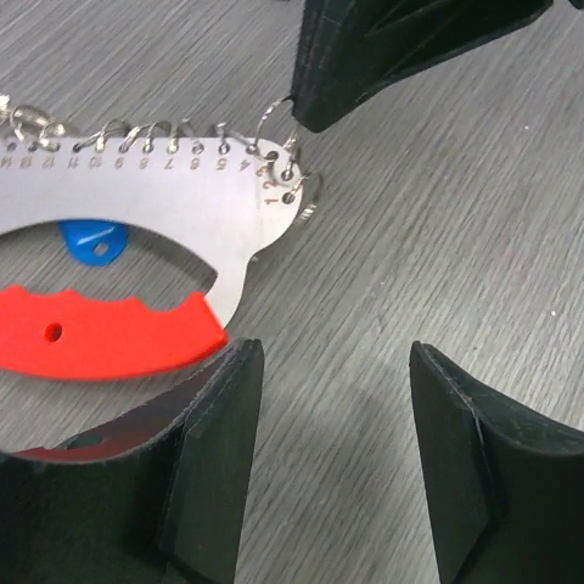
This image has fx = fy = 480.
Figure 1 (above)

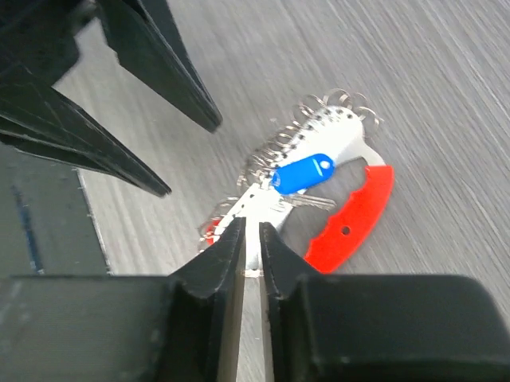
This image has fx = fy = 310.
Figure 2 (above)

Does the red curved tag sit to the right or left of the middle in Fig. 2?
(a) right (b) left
(a) right
